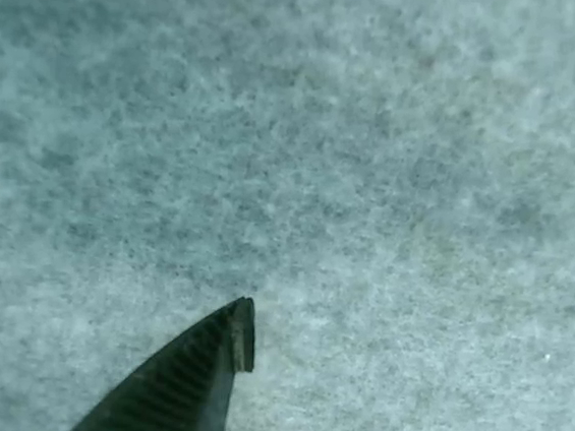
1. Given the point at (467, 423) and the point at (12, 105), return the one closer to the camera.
The point at (12, 105).
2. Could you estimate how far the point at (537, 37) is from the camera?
112mm.
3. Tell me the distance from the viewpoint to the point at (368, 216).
124mm.
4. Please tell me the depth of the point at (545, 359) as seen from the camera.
137mm.
